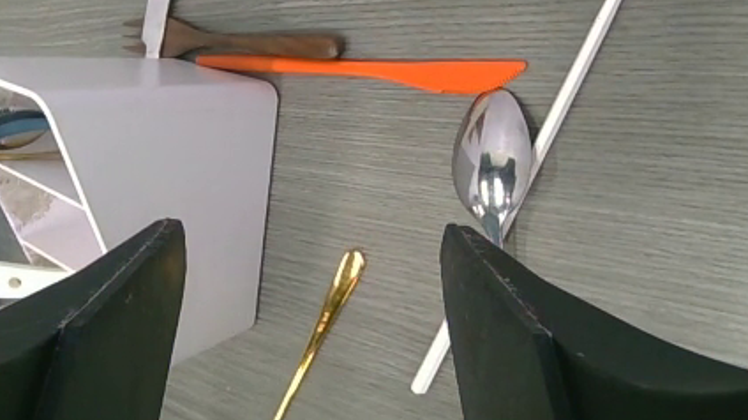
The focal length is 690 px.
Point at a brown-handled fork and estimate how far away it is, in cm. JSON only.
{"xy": [184, 36], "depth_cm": 39.1}
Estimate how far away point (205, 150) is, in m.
0.323
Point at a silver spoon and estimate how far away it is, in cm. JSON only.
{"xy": [493, 157], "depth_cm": 27.7}
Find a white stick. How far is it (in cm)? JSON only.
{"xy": [604, 22], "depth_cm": 25.1}
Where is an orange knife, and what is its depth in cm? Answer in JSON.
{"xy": [463, 75], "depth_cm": 29.2}
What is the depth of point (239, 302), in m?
0.372
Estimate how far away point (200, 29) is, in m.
0.388
